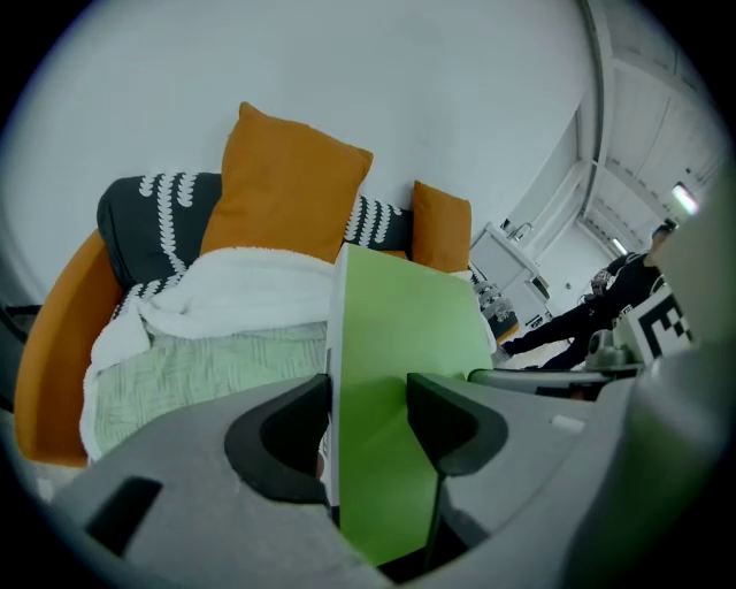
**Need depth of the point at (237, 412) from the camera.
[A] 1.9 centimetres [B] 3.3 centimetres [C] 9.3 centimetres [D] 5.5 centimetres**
[D] 5.5 centimetres

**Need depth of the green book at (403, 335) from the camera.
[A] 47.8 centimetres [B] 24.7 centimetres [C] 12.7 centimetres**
[C] 12.7 centimetres

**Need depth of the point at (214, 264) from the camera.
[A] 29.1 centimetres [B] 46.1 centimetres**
[A] 29.1 centimetres

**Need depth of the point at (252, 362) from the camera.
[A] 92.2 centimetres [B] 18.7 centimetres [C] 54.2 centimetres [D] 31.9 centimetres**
[D] 31.9 centimetres

